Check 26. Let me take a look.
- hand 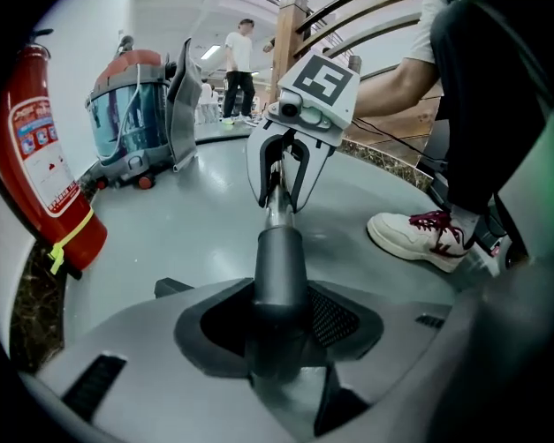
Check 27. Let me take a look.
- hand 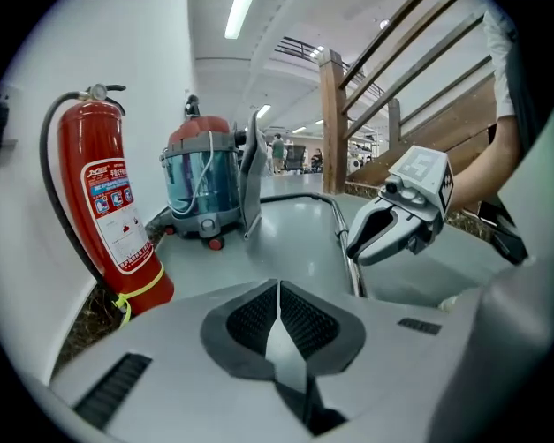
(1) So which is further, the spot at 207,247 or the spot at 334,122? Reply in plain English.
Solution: Of the spot at 207,247 and the spot at 334,122, the one with the larger depth is the spot at 334,122.
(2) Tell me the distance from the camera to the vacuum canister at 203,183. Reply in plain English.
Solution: The vacuum canister at 203,183 lies at roughly 407 mm from the camera.
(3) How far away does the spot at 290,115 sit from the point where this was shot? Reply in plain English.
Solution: The distance between the lens and the spot at 290,115 is 4393 mm.
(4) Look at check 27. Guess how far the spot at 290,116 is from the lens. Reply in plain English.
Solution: Looking through the camera, the spot at 290,116 is about 4465 mm away.
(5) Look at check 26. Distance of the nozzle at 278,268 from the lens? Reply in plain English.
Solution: The camera is separated from the nozzle at 278,268 by 95 mm.
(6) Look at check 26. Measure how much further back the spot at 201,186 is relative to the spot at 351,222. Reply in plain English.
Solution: Subtracting the depth of the spot at 351,222 from that of the spot at 201,186 gives 55 mm.
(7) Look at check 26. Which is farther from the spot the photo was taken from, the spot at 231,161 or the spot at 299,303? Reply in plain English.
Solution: Of the two, the spot at 231,161 and the spot at 299,303, the farther is the spot at 231,161.
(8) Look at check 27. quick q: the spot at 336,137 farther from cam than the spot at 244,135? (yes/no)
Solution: Yes.
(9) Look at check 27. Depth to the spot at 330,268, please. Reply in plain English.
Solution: The photo places the spot at 330,268 at a depth of 337 mm.
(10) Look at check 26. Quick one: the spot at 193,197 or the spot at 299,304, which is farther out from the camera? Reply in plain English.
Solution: As for the spot at 299,304 and the spot at 193,197, the farther away is the spot at 193,197.
